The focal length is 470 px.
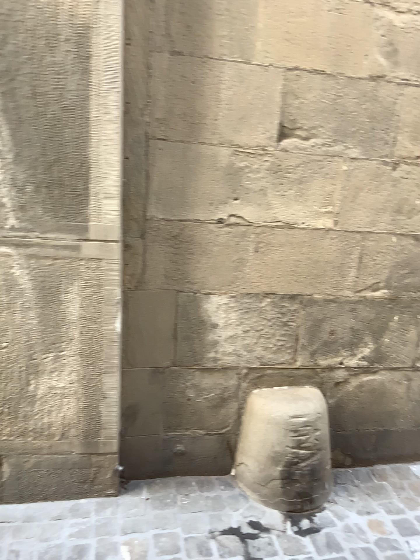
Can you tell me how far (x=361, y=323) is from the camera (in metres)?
2.15

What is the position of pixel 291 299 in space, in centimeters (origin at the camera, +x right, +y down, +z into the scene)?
(35, 9, 206)

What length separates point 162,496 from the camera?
2.03 metres

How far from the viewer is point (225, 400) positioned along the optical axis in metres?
2.12

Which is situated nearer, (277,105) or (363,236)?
(277,105)

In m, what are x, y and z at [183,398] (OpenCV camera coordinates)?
(-0.12, 0.53, 2.08)

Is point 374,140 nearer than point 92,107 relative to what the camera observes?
No

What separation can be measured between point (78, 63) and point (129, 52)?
0.21 m

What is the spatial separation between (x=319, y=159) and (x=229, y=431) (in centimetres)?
128

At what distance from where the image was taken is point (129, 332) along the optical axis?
1961mm

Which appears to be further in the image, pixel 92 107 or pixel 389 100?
pixel 389 100

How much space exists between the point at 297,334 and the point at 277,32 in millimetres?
1241

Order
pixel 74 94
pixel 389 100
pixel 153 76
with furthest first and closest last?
pixel 389 100 > pixel 153 76 > pixel 74 94

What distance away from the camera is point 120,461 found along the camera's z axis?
209cm

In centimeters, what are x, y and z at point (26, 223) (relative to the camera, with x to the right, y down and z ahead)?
(-67, -20, 169)

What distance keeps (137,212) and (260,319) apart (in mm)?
705

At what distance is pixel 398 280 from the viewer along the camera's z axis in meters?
2.13

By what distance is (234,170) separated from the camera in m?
1.86

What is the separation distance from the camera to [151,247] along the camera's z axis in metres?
1.89

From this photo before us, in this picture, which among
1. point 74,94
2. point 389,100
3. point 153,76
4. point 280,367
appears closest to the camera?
point 74,94

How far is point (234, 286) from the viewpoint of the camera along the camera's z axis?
1.99 metres

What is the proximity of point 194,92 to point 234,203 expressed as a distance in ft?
1.48

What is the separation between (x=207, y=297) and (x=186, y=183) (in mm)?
484
